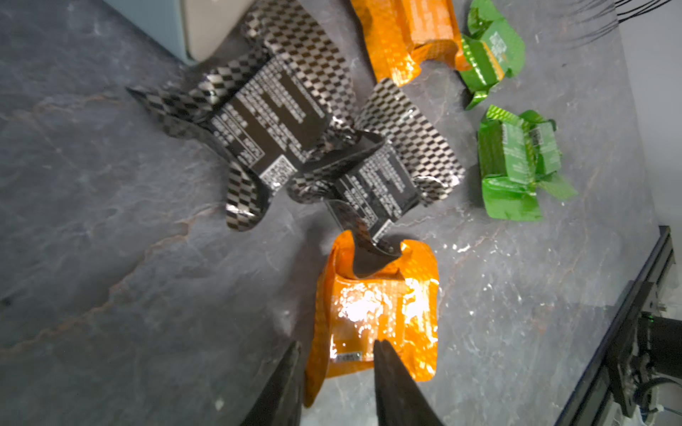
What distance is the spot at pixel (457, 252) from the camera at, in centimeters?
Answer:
16.4 cm
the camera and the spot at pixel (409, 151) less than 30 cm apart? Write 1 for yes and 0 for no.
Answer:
1
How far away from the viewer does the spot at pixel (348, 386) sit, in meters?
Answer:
0.117 m
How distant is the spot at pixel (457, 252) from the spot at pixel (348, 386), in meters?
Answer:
0.105 m
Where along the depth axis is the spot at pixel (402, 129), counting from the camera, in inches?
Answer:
4.9 in
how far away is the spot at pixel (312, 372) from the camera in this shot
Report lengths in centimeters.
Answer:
9.7 cm
